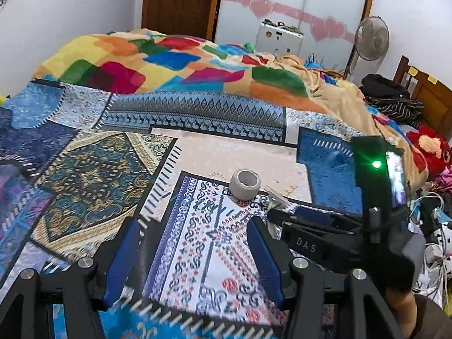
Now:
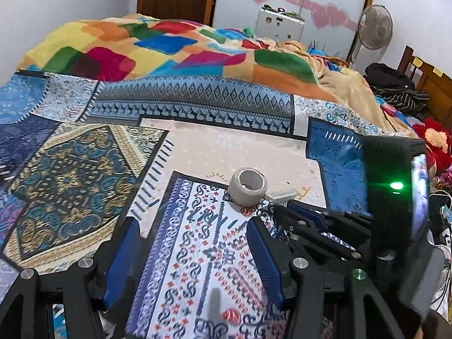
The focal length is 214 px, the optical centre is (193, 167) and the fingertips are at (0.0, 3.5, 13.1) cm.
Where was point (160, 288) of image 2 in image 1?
[171, 261]
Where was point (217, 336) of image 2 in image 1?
[217, 302]
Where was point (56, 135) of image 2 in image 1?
[77, 140]
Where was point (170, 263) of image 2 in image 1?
[179, 241]
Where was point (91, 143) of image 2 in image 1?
[110, 147]
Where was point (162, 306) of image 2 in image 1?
[172, 275]
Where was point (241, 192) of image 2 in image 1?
[239, 188]
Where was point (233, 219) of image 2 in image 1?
[231, 209]
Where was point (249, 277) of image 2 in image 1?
[244, 254]
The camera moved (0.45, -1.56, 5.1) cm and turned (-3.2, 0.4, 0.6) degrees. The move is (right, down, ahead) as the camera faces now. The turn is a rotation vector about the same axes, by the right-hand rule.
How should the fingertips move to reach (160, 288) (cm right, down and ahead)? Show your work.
Same point in image 1: (171, 261)
Lens distortion: too large to triangulate
Depth by eye ≈ 15.1 cm
Right of the camera ≈ -2.7 cm
Down from the camera ≈ 9.8 cm
Offset = (right, down, depth) − fingertips = (-2.7, 9.8, 15.1) − (0.0, 3.5, 13.1) = (-2.7, 6.3, 2.0) cm
Between the fingers? no
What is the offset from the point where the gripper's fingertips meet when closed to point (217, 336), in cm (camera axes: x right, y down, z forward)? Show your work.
Same point in image 1: (217, 302)
Lens distortion: too large to triangulate
Depth by eye ≈ 12.7 cm
Right of the camera ≈ 1.9 cm
Down from the camera ≈ 13.2 cm
Offset = (right, down, depth) − fingertips = (1.9, 13.2, 12.7) − (0.0, 3.5, 13.1) = (1.9, 9.7, -0.4) cm
Between the fingers? no
